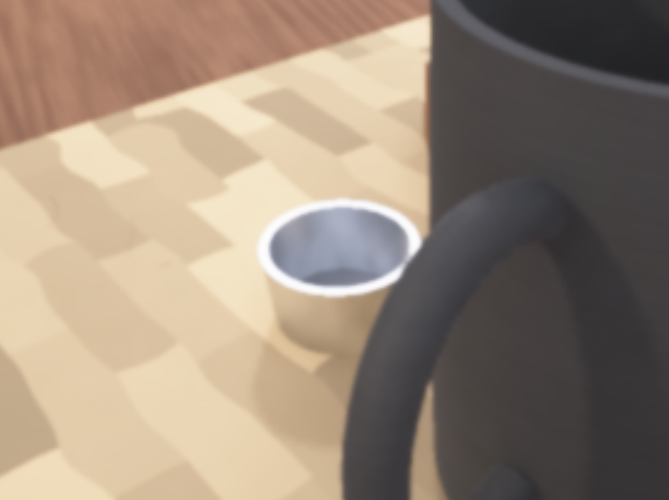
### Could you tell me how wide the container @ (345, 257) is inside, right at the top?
about 4.0 centimeters

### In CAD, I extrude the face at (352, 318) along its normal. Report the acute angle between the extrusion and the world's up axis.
about 83°

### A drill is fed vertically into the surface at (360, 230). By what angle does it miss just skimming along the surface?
about 6°

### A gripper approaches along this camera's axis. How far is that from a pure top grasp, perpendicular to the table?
about 54°

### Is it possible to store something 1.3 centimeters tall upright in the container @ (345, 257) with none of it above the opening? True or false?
true

